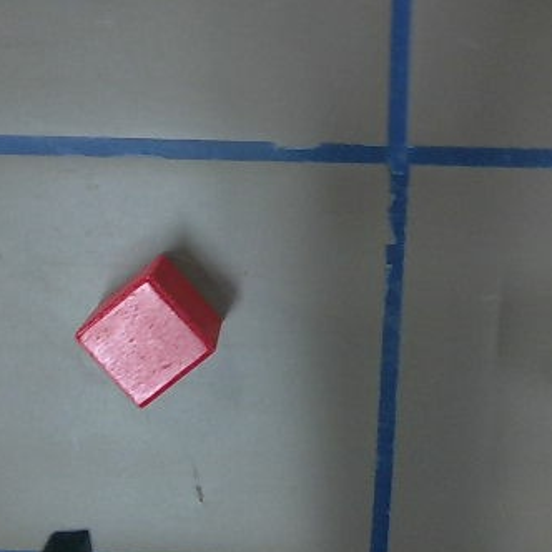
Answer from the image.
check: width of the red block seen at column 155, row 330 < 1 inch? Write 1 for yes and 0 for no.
0
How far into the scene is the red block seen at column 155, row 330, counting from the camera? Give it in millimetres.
365
